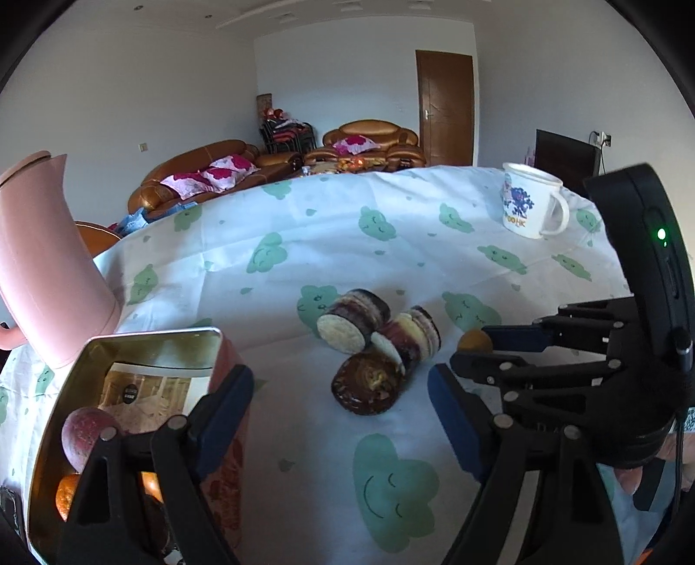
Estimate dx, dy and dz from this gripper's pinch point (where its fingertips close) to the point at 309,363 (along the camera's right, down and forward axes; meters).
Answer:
(-0.021, 0.012, 0.053)

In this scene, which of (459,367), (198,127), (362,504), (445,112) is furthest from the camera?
(445,112)

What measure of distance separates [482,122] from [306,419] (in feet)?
14.40

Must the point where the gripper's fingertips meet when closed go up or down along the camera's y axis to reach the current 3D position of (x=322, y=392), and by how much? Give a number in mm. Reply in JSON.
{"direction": "down", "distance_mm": 26}

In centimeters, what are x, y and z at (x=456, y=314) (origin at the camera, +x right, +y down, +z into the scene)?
(9.8, 1.5, 20.7)

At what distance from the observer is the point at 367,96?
317.6 centimetres

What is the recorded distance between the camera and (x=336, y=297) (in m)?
0.24

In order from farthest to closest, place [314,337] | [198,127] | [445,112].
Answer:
1. [445,112]
2. [198,127]
3. [314,337]

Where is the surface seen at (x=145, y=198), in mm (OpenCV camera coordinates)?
(-1701, -864, 1742)

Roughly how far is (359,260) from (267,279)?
3.93 inches

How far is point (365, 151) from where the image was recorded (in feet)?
9.72

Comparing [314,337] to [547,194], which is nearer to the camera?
[314,337]

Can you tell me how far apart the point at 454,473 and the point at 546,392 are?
68mm

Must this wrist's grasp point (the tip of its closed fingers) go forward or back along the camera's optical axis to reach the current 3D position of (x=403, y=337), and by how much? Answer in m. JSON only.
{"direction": "forward", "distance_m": 0.023}

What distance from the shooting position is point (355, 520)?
98 mm

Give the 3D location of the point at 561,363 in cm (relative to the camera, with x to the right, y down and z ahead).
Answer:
(17.6, 5.2, 15.1)

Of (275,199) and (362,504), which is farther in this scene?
(275,199)

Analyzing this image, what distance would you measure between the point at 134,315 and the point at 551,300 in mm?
452

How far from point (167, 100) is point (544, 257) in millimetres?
3425

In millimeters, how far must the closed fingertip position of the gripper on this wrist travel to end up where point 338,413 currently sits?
41

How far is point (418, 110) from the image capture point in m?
3.17

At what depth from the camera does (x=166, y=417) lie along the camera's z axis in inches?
5.70

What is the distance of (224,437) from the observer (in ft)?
0.25

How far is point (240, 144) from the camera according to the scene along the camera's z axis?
293.3cm

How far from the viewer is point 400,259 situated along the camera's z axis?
0.28m

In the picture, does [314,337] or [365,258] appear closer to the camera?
[314,337]

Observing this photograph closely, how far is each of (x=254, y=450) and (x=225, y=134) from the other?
3935 mm
